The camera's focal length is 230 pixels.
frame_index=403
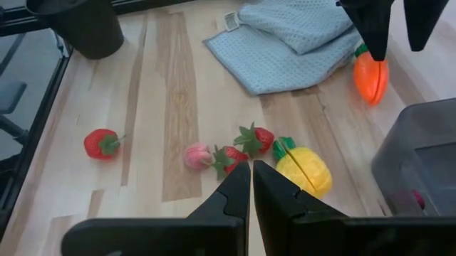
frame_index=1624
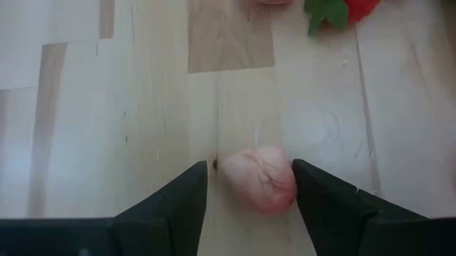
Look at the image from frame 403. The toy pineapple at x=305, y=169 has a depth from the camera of 8.5 inches.
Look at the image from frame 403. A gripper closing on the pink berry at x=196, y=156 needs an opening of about 1.2 inches.
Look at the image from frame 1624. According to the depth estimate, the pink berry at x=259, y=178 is 3.9 inches from the camera.
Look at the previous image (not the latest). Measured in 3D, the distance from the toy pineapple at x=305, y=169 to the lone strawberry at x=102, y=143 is 9.1 inches.
